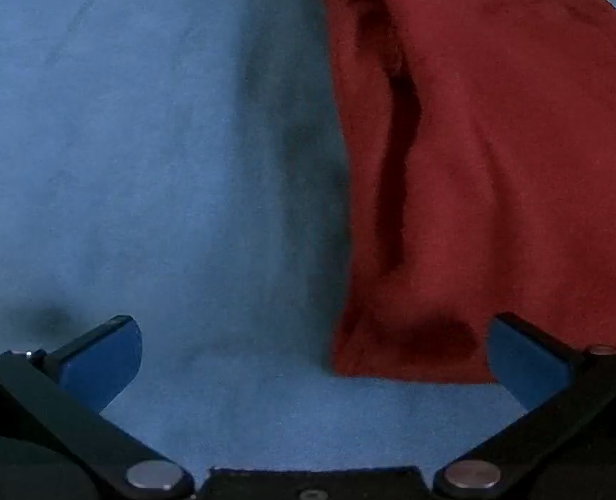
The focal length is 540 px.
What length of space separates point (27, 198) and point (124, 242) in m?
0.04

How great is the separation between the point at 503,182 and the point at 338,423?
105 mm

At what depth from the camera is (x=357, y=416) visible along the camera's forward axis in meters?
0.16

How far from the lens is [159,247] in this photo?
0.606ft

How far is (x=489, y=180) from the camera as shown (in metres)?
0.19

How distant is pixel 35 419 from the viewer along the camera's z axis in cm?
7.3

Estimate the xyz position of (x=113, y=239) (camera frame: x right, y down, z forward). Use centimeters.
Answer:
(-7.0, -0.3, 18.3)

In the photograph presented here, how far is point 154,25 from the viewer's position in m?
0.25

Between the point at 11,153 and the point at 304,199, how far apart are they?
0.12 metres

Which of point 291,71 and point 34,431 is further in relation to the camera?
point 291,71

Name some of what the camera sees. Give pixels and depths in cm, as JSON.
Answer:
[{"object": "red garment", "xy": [523, 159], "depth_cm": 19.3}]

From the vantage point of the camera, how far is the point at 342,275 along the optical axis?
0.19 meters

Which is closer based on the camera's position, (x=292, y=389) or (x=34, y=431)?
(x=34, y=431)

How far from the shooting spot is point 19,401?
7.6 cm

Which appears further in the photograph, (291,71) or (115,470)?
(291,71)

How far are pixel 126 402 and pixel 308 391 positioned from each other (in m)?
0.06

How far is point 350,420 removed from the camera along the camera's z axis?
0.16 m

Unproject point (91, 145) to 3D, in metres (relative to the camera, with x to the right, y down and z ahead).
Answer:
(-0.090, -0.042, 0.203)
